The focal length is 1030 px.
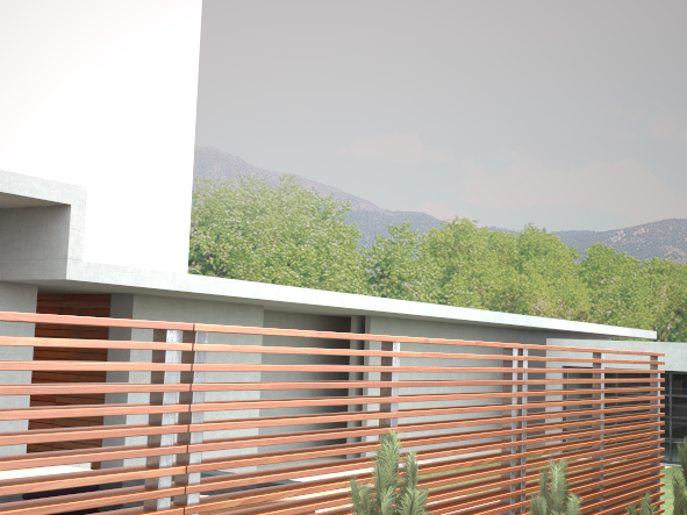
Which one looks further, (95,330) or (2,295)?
(95,330)

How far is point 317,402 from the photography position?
518 cm

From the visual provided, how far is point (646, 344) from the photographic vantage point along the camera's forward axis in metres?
24.3

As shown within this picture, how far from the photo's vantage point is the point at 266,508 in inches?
195

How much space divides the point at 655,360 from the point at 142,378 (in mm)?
8107

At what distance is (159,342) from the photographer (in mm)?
4246

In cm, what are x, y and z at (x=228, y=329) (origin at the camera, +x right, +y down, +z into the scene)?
(-51, 32, 458)

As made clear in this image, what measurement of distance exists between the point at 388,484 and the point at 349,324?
1924cm

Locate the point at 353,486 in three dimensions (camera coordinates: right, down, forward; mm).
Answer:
(42, 946, 4275)

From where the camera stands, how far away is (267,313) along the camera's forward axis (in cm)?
2085

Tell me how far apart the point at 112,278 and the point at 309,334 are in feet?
27.6

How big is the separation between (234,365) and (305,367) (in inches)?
22.3

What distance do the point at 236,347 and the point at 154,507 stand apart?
0.80 metres

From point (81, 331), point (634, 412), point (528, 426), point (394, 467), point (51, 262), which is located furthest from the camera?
point (634, 412)

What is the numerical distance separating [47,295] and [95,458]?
1370cm

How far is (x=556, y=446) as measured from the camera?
802 cm

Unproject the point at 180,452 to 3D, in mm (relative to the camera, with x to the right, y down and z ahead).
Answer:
(-682, 817, 4300)

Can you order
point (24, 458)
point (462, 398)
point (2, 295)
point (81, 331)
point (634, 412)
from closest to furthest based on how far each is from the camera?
1. point (24, 458)
2. point (462, 398)
3. point (2, 295)
4. point (81, 331)
5. point (634, 412)

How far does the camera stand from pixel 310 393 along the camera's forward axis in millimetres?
22125

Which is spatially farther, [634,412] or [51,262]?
[634,412]

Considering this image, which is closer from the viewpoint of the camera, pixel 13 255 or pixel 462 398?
pixel 462 398

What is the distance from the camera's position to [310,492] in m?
5.11

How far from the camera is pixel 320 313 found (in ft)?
69.9
